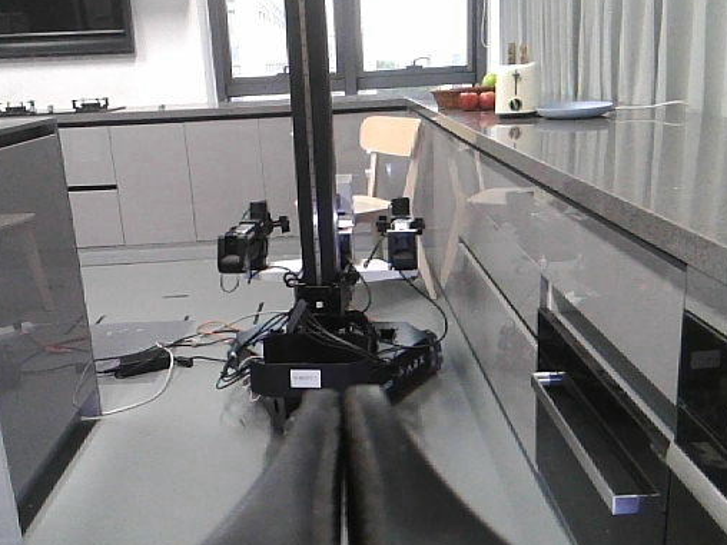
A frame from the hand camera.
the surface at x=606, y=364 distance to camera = 45 in.
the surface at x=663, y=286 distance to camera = 36 in.
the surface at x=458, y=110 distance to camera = 101 in.
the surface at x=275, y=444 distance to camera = 79 in.
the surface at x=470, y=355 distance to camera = 100 in.
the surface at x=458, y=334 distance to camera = 108 in.
